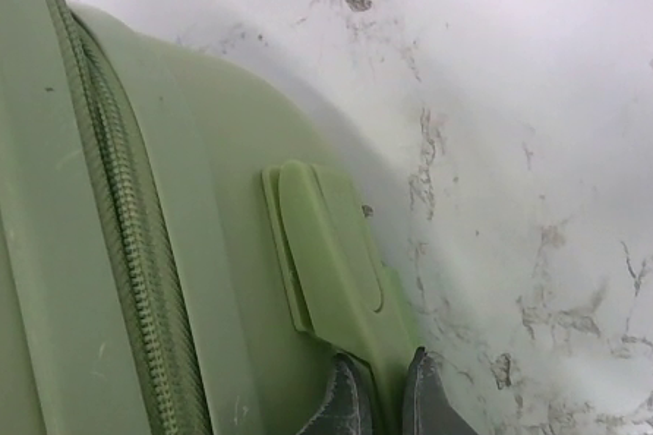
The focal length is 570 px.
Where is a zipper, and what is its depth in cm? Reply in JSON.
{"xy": [114, 147], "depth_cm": 10.3}
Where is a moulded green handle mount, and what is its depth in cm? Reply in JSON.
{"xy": [344, 296], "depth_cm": 12.9}
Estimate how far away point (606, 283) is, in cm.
17.8
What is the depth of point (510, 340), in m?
0.199
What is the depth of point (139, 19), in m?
0.307
